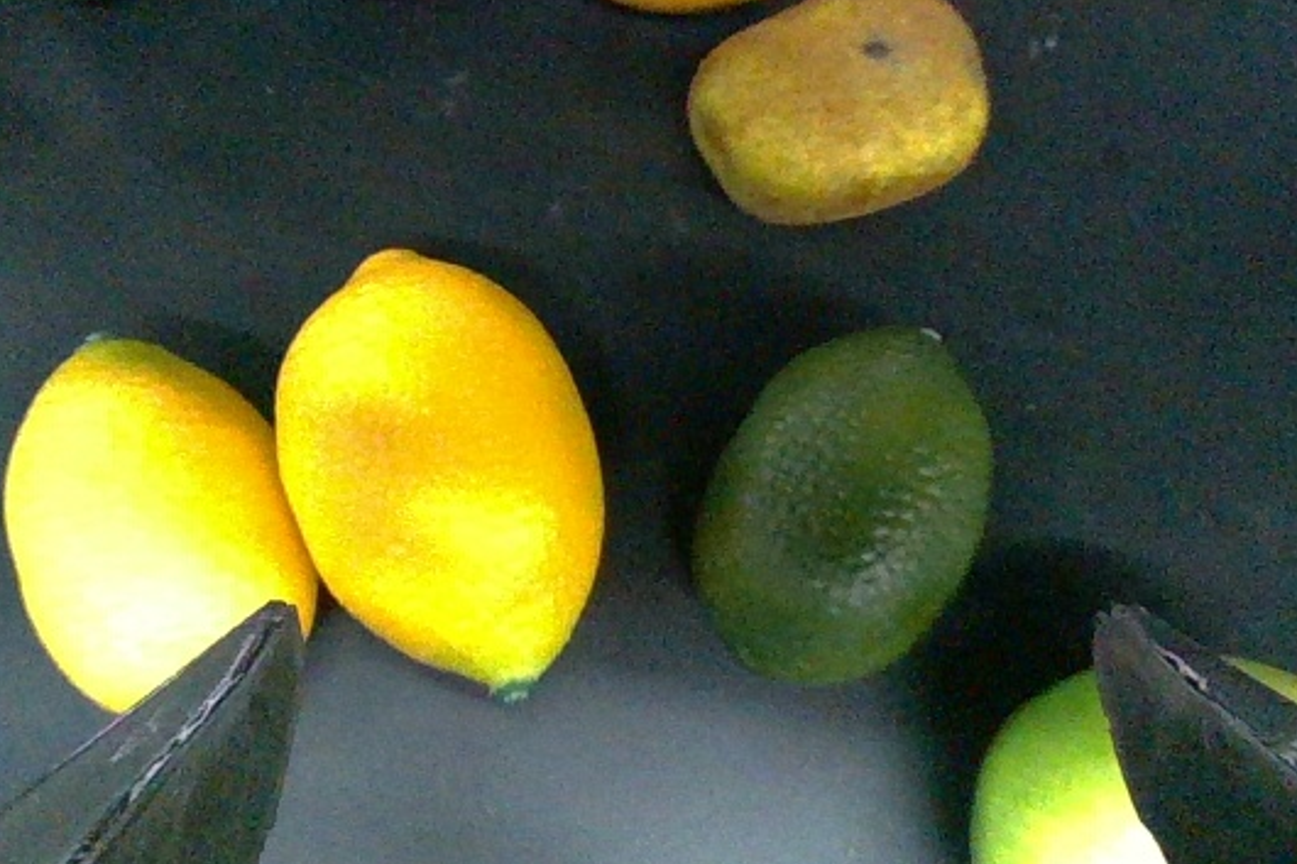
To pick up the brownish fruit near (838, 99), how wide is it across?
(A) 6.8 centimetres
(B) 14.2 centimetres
(A) 6.8 centimetres
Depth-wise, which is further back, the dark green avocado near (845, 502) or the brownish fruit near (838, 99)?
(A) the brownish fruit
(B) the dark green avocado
(A) the brownish fruit
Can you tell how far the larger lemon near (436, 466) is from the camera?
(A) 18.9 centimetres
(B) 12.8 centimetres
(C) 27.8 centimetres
(A) 18.9 centimetres
